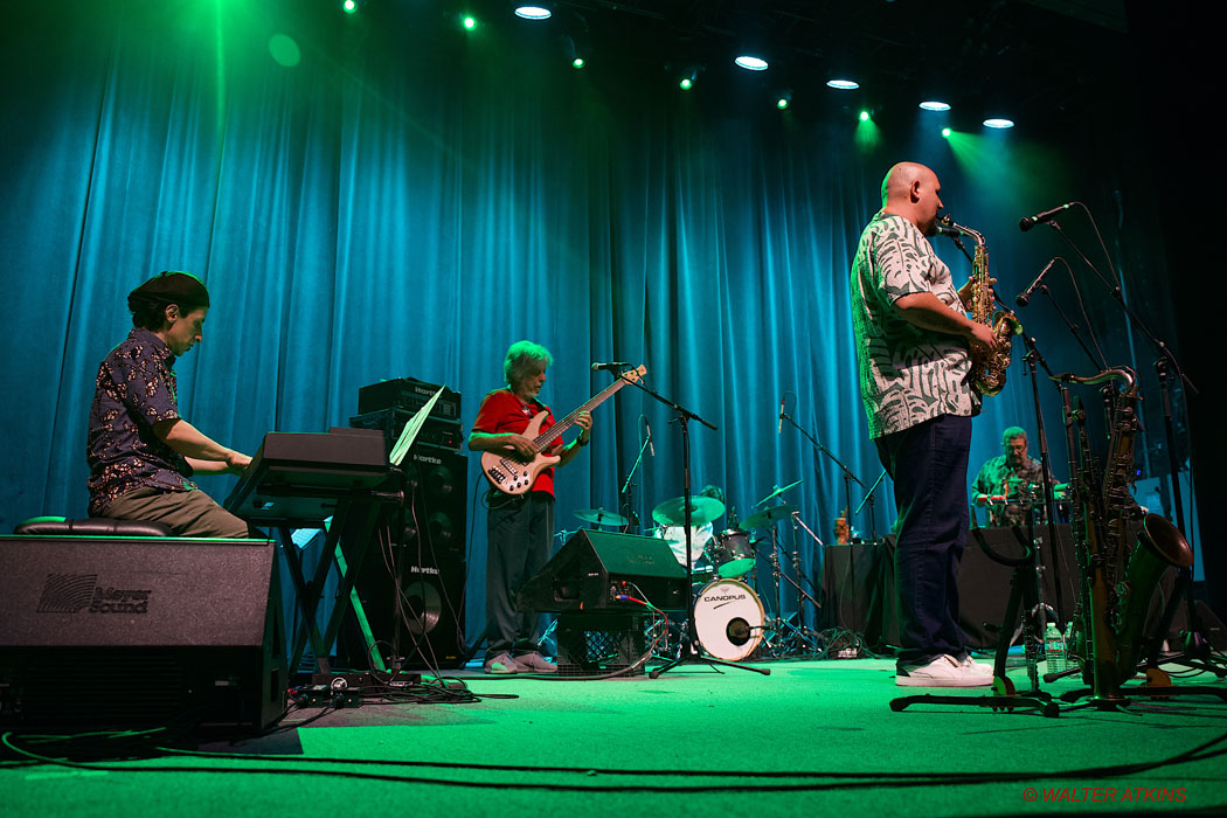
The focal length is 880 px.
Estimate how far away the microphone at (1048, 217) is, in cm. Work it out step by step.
Opposite edges: (1019, 228), (1079, 202)
Real size across the line of sight ≈ 23.9 cm
Size in the image = √((1079 - 1019)² + (228 - 202)²) = 65 px
Distance = focal length × real size / size in the image = 880 × 23.9 / 65 = 323.6 cm
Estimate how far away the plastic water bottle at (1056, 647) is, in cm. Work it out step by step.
Opposite edges: (1053, 622), (1056, 673)
Real size across the line of sight ≈ 25.7 cm
Size in the image = √((1056 - 1053)² + (673 - 622)²) = 51 px
Distance = focal length × real size / size in the image = 880 × 25.7 / 51 = 443.5 cm
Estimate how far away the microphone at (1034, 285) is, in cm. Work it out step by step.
Opposite edges: (1052, 258), (1019, 306)
Real size across the line of sight ≈ 23.0 cm
Size in the image = √((1052 - 1019)² + (306 - 258)²) = 58 px
Distance = focal length × real size / size in the image = 880 × 23.0 / 58 = 349.0 cm
